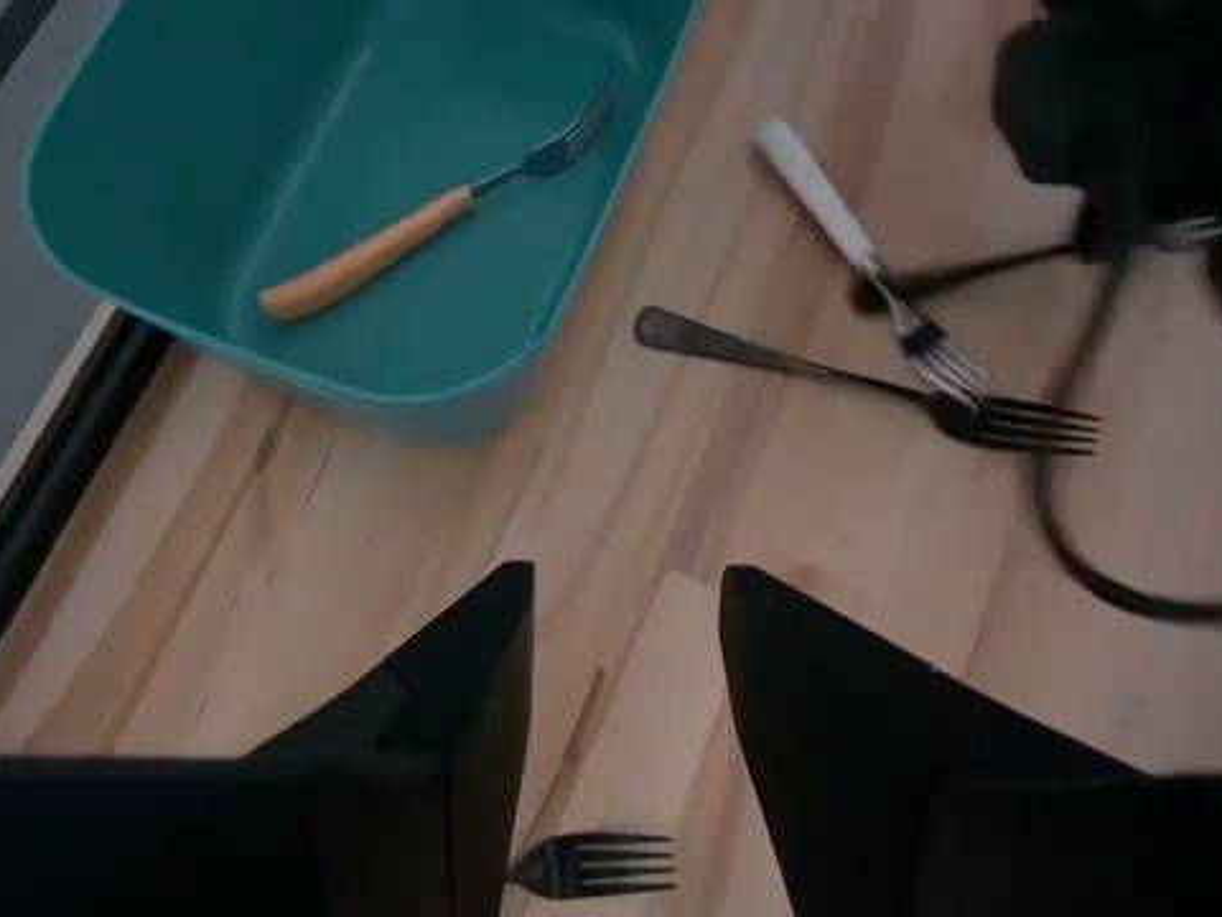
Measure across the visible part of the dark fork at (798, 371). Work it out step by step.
Real size ≈ 21.6 cm
Opposite edges: (636, 331), (1090, 445)
Apparent size = √((1090 − 636)² + (445 − 331)²) = 468 px
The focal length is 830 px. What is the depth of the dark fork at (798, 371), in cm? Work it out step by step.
Depth = focal length × real size ÷ apparent size = 830 × 21.6 ÷ 468 = 38.3 cm
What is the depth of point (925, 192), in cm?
40.7
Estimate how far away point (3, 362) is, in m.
1.26
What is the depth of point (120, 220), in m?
0.31
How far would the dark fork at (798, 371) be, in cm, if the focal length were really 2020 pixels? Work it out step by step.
Depth = focal length × real size ÷ apparent size = 2020 × 21.6 ÷ 468 = 93.2 cm
